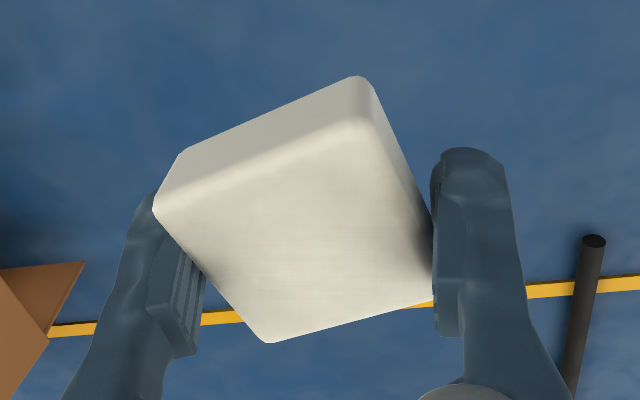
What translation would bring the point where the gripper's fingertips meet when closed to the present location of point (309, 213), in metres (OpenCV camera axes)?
(-0.001, 0.001, -0.027)

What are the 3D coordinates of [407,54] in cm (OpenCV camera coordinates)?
(4.0, -6.6, 22.0)

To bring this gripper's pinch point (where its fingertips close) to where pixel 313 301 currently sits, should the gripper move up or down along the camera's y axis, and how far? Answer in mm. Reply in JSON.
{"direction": "down", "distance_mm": 22}

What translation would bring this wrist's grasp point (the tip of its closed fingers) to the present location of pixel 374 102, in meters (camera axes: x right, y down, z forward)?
(0.012, -0.021, -0.027)

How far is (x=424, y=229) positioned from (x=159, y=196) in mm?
55

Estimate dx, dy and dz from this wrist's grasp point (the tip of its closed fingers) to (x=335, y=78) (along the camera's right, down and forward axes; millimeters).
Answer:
(8, -58, 106)

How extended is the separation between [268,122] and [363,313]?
48mm

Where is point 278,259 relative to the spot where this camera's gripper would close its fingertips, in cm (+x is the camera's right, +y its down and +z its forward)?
(-0.8, 1.1, -1.9)

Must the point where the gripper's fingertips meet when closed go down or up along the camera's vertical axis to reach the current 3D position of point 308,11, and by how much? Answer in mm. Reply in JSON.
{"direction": "up", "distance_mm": 83}

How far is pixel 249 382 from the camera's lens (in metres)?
0.375

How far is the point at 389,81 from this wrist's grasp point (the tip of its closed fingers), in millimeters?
124

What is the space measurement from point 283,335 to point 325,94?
59mm

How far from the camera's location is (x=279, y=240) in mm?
100

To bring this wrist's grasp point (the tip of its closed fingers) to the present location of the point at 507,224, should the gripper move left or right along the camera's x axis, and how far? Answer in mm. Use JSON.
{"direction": "right", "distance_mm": 37}

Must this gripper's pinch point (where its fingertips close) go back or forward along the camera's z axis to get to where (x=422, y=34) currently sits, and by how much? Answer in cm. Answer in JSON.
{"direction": "forward", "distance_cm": 9.2}

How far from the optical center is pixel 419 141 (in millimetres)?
246

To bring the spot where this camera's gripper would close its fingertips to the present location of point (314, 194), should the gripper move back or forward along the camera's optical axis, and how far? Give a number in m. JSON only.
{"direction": "back", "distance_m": 0.030}

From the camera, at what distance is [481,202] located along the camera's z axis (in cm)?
9.9

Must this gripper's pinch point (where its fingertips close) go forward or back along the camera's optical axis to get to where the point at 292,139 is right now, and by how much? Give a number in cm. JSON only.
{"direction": "back", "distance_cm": 3.3}

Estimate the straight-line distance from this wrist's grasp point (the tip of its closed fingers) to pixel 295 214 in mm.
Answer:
27
